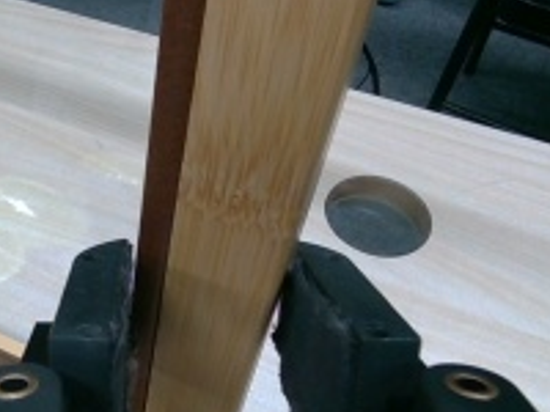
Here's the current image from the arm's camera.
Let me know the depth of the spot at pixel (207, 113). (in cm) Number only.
6.5

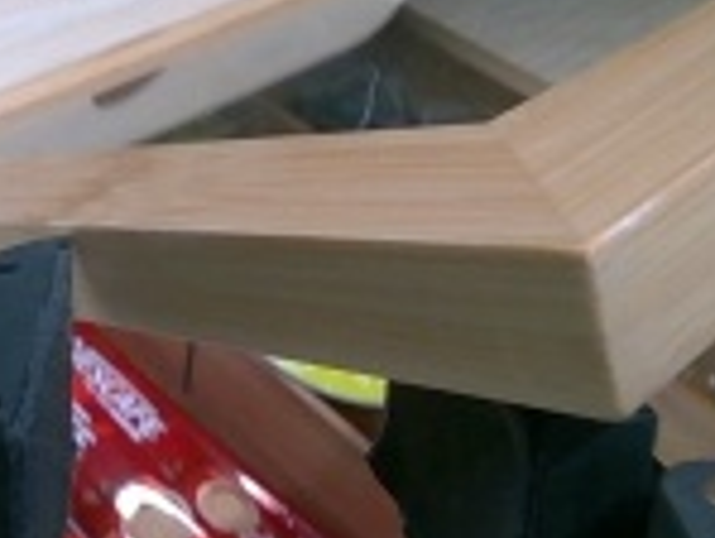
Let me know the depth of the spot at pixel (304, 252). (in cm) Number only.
8.6

